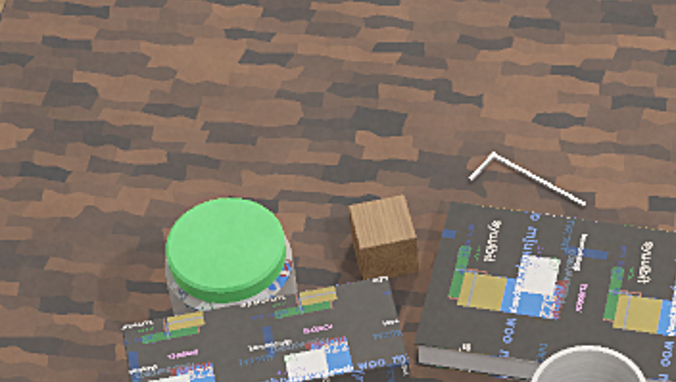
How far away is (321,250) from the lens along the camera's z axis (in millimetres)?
1498

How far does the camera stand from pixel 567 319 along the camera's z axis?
4.655 ft

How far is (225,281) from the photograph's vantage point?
4.459 feet

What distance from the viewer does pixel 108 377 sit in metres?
1.45

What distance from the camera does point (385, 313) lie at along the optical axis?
118.9cm

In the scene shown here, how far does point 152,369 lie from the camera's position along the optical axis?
1177 millimetres

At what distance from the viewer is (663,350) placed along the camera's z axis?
139.9cm

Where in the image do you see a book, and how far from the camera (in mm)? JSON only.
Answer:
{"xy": [561, 294], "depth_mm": 1432}
